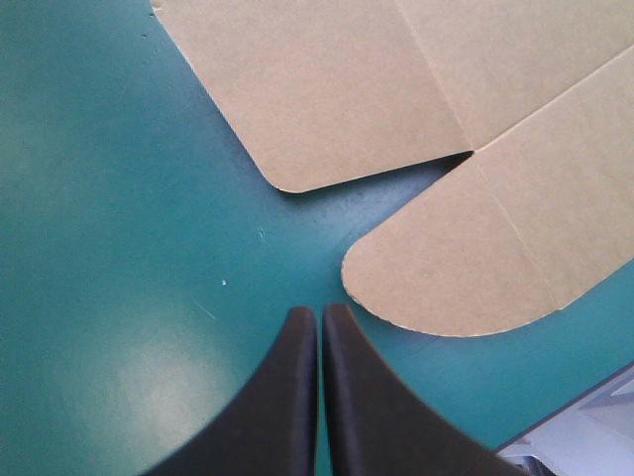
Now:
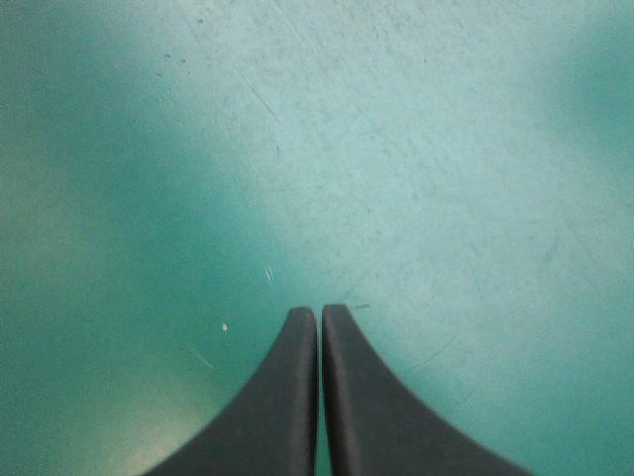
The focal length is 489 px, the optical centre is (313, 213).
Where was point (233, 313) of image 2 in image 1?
[230, 269]
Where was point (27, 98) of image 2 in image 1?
[12, 59]
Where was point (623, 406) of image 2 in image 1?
[568, 342]
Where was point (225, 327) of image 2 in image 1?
[224, 282]
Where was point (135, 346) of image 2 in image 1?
[141, 299]
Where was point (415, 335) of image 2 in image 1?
[393, 286]
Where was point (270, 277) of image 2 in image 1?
[263, 236]
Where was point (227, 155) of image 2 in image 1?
[217, 119]
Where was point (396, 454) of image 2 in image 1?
on the gripper
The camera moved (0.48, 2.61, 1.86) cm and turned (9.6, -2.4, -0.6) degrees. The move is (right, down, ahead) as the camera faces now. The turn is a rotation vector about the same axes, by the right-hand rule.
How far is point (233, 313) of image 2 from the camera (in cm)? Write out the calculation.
In image 1: (230, 269)
Lens distortion: small
Corrected for the turn = (230, 269) rotated by (-9.6, 2.4, 0.6) degrees = (248, 353)
Parallax in y = 353 - 313 = 40 px
Pixels from centre = 353 - 213 = 140 px
Depth = (focal length · move down - pixels from centre · move ahead) / parallax = (489 · 2.61 - 140 · 1.86) / 40 = (1276.29 - 260.4) / 40 = 1015.89 / 40 = 25.4 cm
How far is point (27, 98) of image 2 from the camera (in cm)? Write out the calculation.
In image 1: (12, 59)
Lens distortion: small
Corrected for the turn = (12, 59) rotated by (-9.6, 2.4, 0.6) degrees = (51, 145)
Parallax in y = 145 - 98 = 47 px
Pixels from centre = 145 - 213 = -68 px
Depth = (focal length · move down - pixels from centre · move ahead) / parallax = (489 · 2.61 - (-68) · 1.86) / 47 = (1276.29 - (-126.48)) / 47 = 1402.77 / 47 = 29.8 cm
